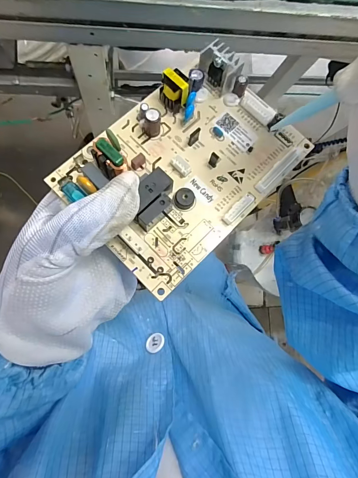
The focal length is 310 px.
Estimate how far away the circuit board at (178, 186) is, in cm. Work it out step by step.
Endpoints: (110, 250), (266, 104)
True span ≈ 12.9 cm
Apparent span = sqrt((266 - 110)^2 + (250 - 104)^2) = 214 px
Depth = focal length * true span / apparent span = 310 * 12.9 / 214 = 18.7 cm
